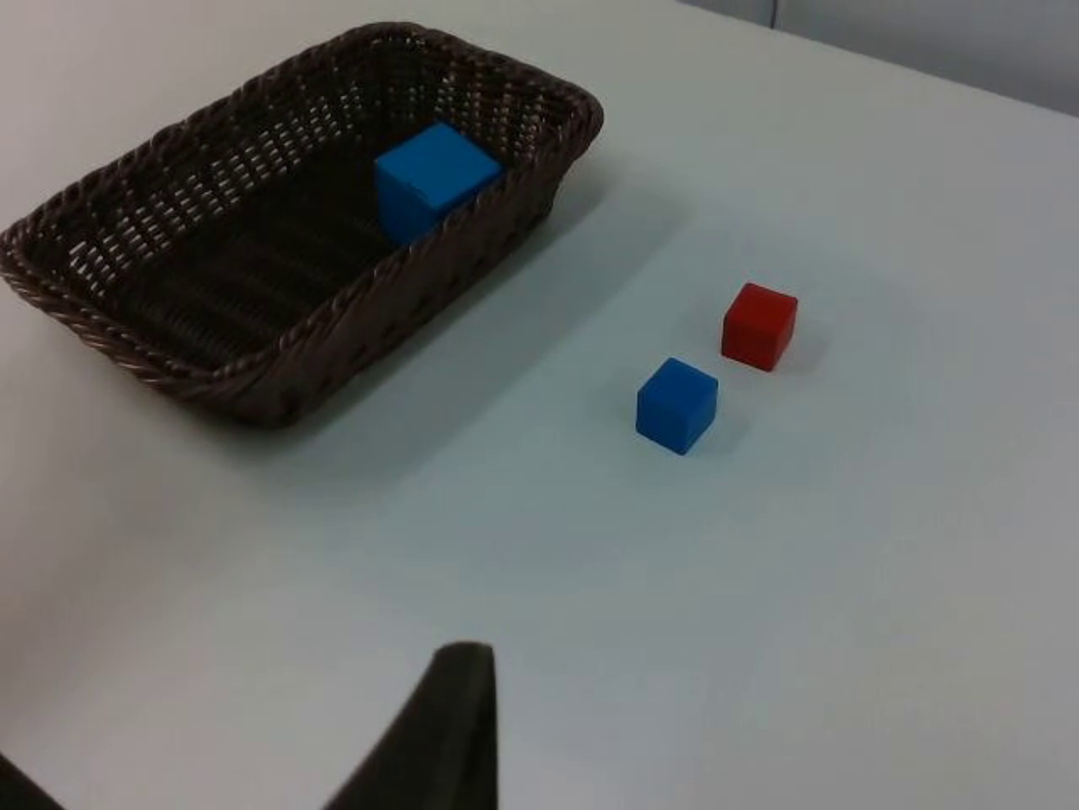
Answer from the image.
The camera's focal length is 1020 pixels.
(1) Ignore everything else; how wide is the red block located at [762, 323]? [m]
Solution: 0.036 m
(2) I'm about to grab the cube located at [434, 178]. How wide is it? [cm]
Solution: 6.6 cm
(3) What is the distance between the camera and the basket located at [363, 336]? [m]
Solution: 0.503 m
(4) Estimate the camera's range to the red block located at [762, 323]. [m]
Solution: 0.517 m
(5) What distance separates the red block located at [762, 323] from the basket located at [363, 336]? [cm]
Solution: 19.9 cm
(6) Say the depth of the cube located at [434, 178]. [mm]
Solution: 540 mm
